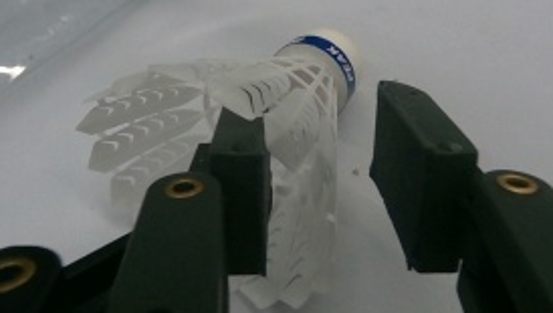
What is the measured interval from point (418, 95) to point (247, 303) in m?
0.061

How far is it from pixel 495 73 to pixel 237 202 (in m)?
0.118

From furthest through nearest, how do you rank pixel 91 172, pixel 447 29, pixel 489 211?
pixel 447 29, pixel 91 172, pixel 489 211

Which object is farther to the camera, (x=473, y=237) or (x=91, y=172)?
(x=91, y=172)

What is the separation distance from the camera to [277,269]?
0.329 feet

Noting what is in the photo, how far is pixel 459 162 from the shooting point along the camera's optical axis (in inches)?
2.86

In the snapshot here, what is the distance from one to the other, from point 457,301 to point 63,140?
123 millimetres

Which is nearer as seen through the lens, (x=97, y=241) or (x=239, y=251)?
(x=239, y=251)

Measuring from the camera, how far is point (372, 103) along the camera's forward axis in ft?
0.474

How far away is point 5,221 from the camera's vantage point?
0.415 ft

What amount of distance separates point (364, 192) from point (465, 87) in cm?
5.5

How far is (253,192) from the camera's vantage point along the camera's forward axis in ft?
0.244

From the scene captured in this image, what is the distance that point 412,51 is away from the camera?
0.157 m

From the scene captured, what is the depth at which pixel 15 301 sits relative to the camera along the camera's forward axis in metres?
0.054

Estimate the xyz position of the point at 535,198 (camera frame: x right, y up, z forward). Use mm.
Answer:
(40, -7, 67)

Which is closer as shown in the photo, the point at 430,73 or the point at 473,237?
the point at 473,237

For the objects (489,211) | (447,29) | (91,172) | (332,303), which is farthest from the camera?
(447,29)

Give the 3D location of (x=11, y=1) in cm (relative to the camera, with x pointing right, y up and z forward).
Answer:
(-10.9, 6.4, 17.9)

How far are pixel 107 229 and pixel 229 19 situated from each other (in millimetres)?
92

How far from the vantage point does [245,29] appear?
0.545 ft

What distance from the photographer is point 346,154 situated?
0.440 feet

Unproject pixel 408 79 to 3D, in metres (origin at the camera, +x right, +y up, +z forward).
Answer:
(0.046, 0.027, 0.149)

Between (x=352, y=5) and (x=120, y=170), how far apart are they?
0.360 ft
